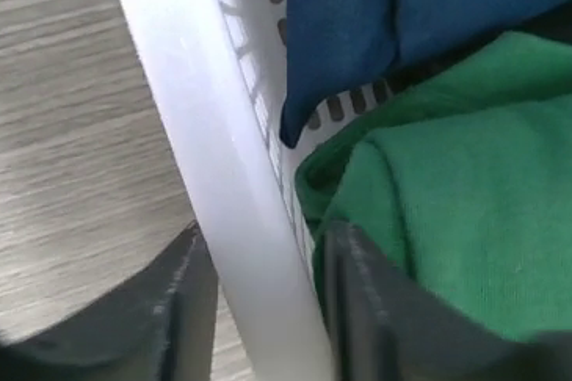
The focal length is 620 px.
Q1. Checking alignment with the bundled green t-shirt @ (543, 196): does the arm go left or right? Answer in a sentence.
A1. Relative to my fingers, the bundled green t-shirt @ (543, 196) is on my right.

